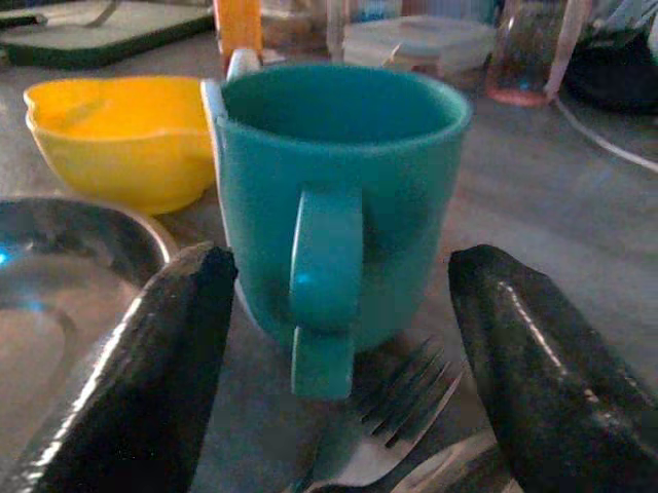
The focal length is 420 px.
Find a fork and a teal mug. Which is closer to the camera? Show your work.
Fork: at (375, 431), depth ≈ 12.6 cm
Teal mug: at (336, 158), depth ≈ 9.1 cm
Depths: 9.1 < 12.6
Closer to the camera: teal mug
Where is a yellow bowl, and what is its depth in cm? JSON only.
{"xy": [126, 141], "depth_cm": 18.1}
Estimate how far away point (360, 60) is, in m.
0.394
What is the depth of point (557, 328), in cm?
6.3
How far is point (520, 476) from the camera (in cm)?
6.7
